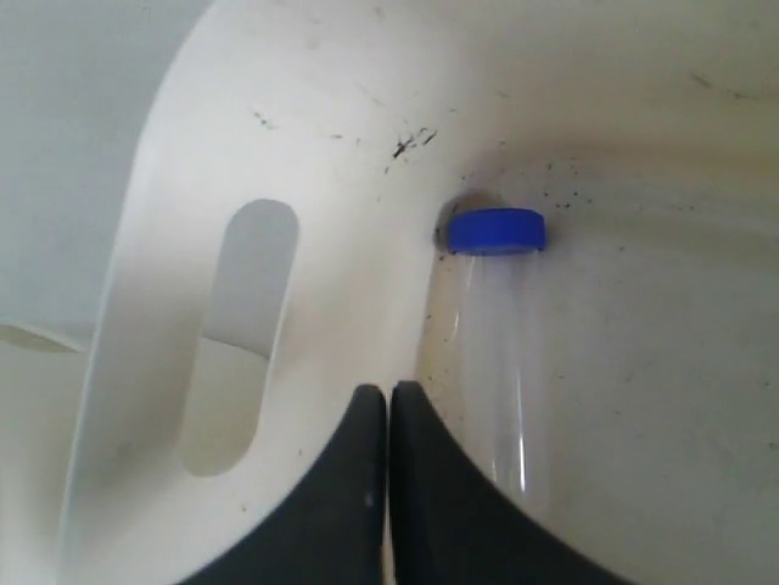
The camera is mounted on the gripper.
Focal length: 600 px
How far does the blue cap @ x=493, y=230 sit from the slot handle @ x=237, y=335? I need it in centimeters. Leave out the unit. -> 16.3
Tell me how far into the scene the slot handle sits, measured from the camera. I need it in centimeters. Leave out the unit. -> 31.3
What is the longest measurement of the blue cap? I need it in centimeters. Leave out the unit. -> 3.4
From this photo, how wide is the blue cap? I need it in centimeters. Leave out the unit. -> 1.7
